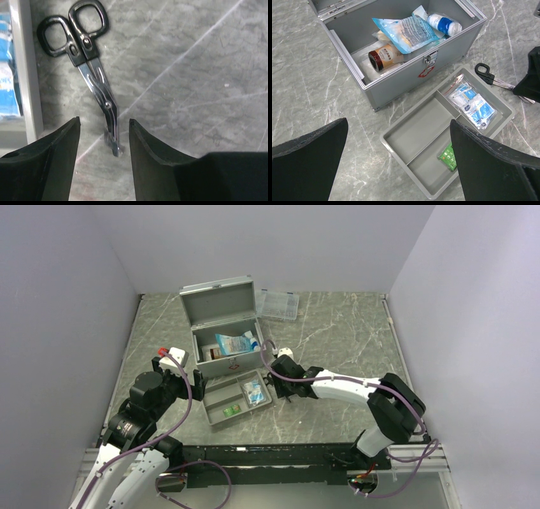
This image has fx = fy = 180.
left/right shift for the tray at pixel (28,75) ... 6 centimeters left
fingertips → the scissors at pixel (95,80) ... 4 centimeters
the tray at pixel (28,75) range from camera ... 14 centimeters
